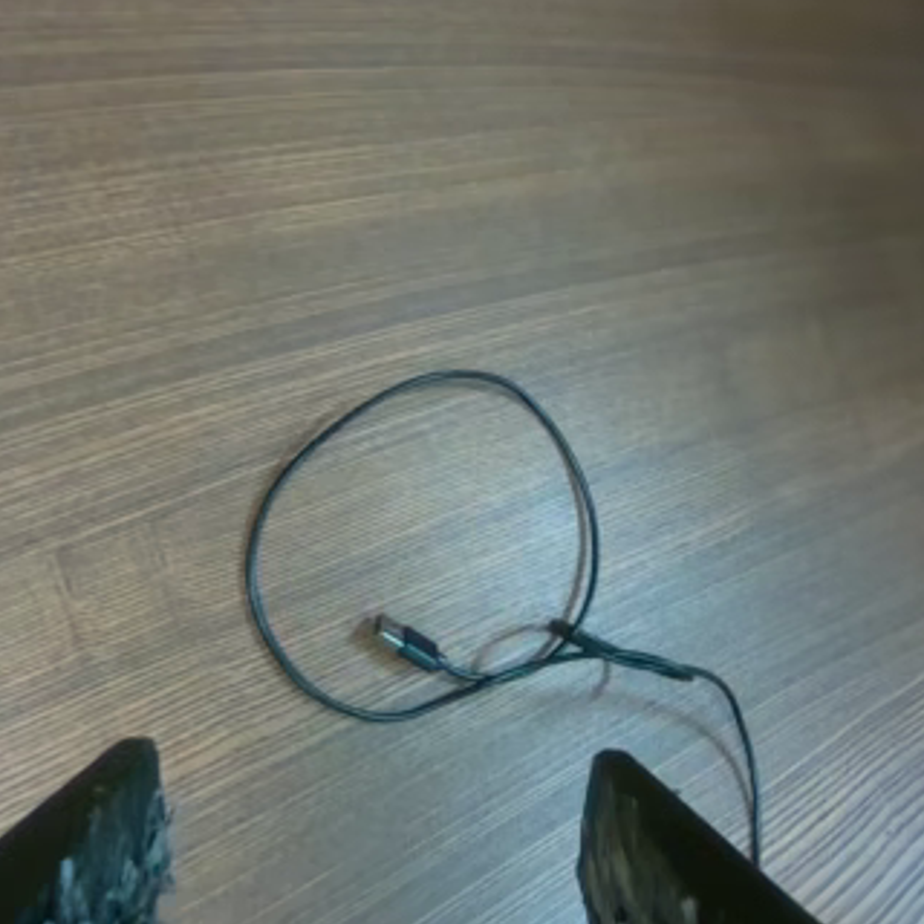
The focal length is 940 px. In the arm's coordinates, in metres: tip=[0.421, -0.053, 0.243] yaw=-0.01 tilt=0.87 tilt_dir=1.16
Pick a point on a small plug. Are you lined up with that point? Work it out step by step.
Small plug: at (414, 645)
Going straight down, the gripper lands at: (58, 775)
Offset right in the image ≈ 0.134 m
Offset up in the image ≈ 0.052 m
Image right, in the arm's axes = (cos(yaw), sin(yaw)) = (cos(-0.01), sin(-0.01)) = (1.000, -0.010)
Image up, in the arm's axes = (-sin(yaw), cos(yaw)) = (0.010, 1.000)
Move = offset right * image right + offset up * image up = 0.134 * (1.000, -0.010) + 0.052 * (0.010, 1.000) = (0.135, 0.051) m
Target = tip + move = (0.421, -0.053) + (0.135, 0.051) = (0.556, -0.002) m
Distance to move = sqrt(0.135^2 + 0.051^2) = 0.144 m
Lined up (within 0.02 m)? 0.144 >= 0.02, so no
